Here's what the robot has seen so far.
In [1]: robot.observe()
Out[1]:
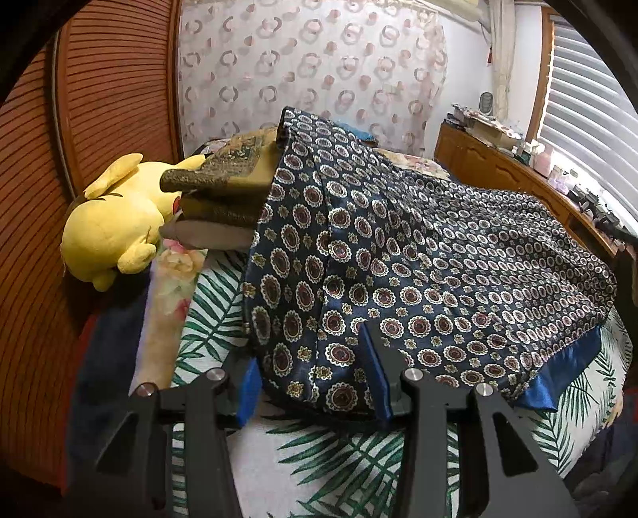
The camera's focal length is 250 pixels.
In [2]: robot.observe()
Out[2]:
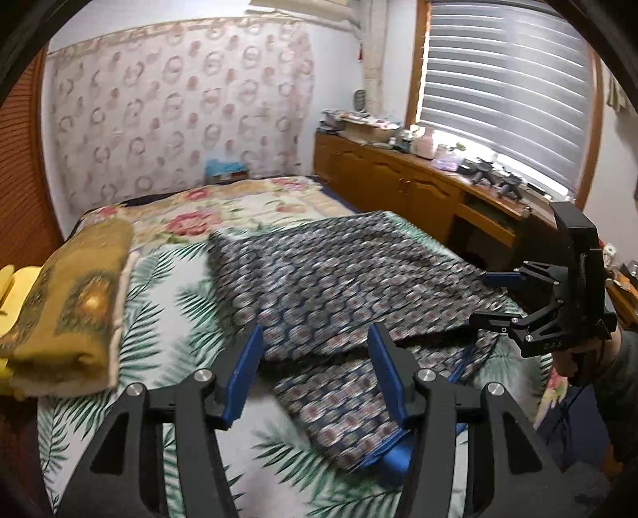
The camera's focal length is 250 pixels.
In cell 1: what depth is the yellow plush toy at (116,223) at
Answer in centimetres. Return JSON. {"answer_cm": 33.8}
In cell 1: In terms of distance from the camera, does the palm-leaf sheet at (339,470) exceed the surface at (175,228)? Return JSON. {"answer": false}
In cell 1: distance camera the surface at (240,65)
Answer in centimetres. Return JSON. {"answer_cm": 132.2}
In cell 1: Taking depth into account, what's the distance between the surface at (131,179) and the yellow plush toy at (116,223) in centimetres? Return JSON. {"answer_cm": 17.3}
